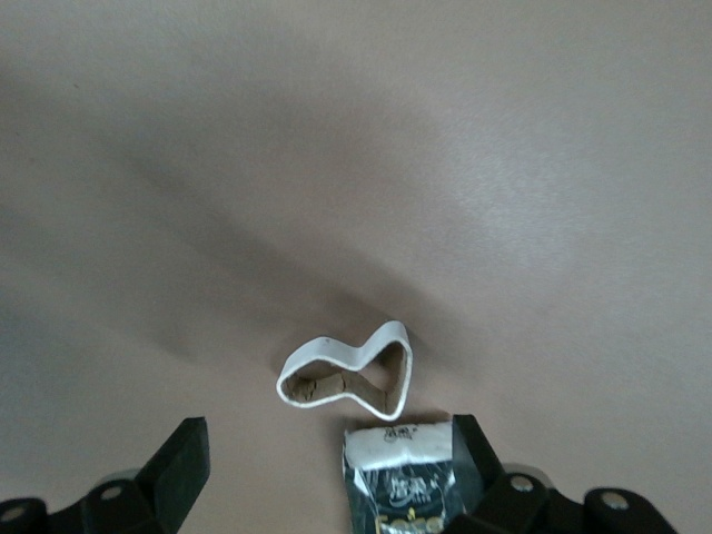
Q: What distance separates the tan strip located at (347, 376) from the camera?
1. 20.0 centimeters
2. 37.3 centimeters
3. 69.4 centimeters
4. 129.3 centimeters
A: 1.
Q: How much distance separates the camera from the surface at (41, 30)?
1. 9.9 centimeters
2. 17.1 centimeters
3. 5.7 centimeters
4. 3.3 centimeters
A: 2.
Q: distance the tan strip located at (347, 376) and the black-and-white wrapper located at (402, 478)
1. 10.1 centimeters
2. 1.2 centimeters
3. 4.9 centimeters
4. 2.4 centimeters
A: 3.
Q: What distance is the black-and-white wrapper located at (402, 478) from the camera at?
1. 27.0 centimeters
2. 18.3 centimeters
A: 2.
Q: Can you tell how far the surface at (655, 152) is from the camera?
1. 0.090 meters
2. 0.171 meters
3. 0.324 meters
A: 2.
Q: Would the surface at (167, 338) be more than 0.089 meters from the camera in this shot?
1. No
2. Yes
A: 2.
